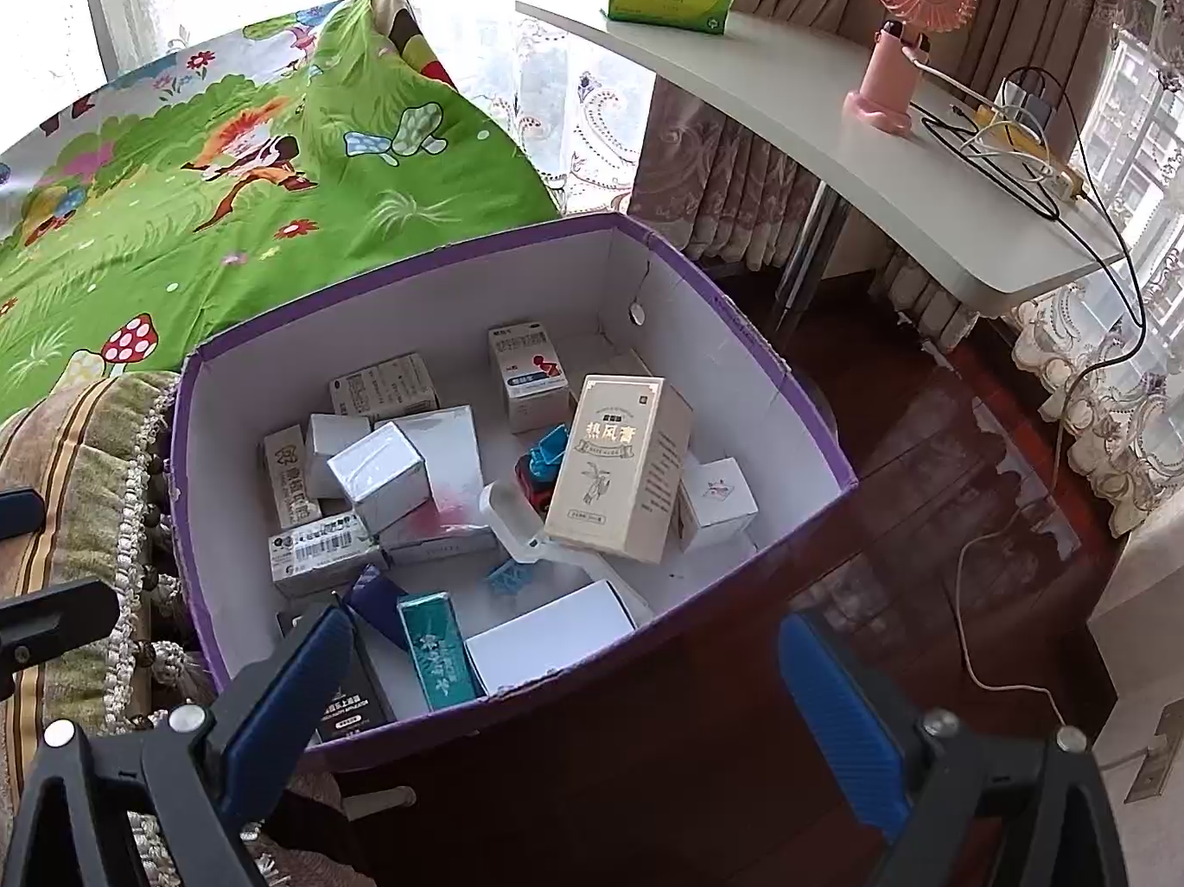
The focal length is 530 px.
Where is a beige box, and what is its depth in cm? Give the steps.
Position in the image: (628, 437)
Opposite edges: (600, 550), (646, 376)
Size in pixels = √((646 − 600)² + (550 − 376)²) = 180 px
Physical size ≈ 9.6 cm
Depth = focal length × physical size ÷ size in pixels = 530 × 9.6 ÷ 180 = 28.3 cm
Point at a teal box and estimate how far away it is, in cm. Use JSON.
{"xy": [427, 617], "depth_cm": 24.7}
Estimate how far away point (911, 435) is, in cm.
111.3
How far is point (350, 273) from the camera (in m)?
0.299
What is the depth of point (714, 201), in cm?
99.4
